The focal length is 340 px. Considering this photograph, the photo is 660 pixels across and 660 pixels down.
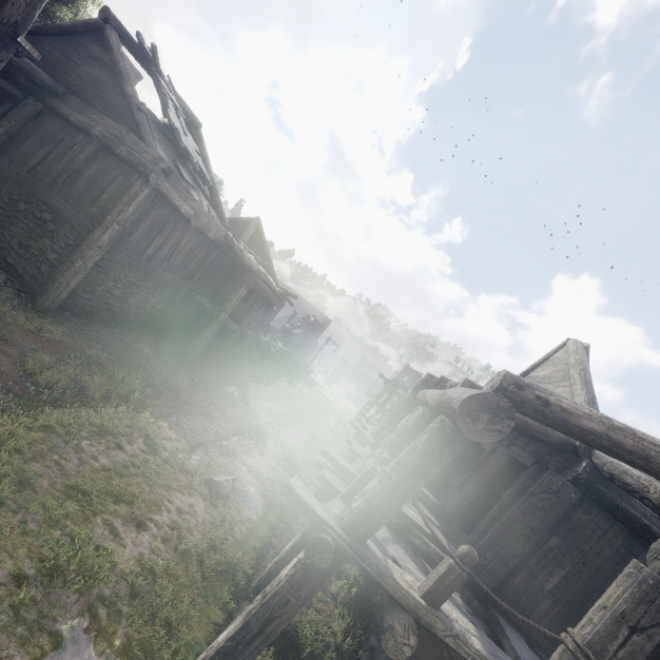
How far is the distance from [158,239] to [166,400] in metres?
5.57

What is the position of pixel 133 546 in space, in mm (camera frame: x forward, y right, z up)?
(5022, -2912, -3204)

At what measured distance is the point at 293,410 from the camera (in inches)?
720

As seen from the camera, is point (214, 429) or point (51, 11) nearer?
point (214, 429)

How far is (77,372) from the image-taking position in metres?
7.92

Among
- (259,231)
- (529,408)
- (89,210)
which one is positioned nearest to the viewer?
(529,408)

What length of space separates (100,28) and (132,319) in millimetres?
9545

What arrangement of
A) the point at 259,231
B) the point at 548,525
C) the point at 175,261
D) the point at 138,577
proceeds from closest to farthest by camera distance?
the point at 138,577 → the point at 548,525 → the point at 175,261 → the point at 259,231

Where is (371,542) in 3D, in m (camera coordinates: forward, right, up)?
(4.31, 0.53, -2.69)

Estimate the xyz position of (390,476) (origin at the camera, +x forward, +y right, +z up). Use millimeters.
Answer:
(3857, 688, -1660)

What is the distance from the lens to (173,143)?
12.0 metres

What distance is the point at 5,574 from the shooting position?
368cm

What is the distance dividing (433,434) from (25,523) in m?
5.21

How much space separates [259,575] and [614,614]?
573cm

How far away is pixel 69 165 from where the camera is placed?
10.1m

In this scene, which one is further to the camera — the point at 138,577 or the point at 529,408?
the point at 138,577

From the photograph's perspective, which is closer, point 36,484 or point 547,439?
point 36,484

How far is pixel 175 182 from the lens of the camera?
35.8ft

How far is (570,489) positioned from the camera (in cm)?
529

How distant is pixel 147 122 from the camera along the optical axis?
10458 millimetres

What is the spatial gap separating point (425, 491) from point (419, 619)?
4781 mm

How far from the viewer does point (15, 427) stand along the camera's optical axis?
532 centimetres

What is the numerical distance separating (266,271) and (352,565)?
13.0m
